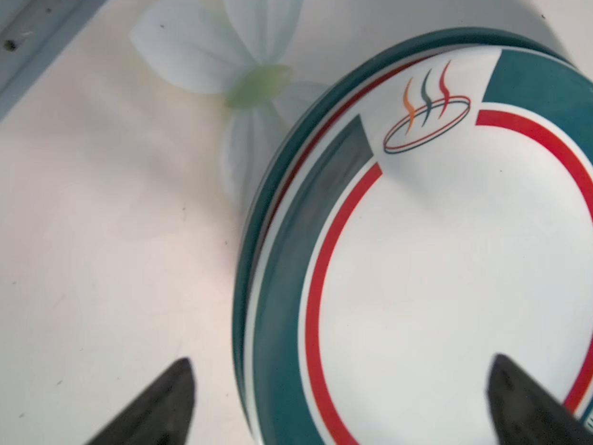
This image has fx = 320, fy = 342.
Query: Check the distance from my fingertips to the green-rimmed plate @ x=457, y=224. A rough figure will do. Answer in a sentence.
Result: I'd put it at 9 centimetres.
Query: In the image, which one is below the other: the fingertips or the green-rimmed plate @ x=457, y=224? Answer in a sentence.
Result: The fingertips appear below the green-rimmed plate @ x=457, y=224 in the image.
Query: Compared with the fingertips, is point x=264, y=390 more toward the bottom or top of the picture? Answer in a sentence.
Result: Point x=264, y=390 is nearer the bottom of the picture than the fingertips.
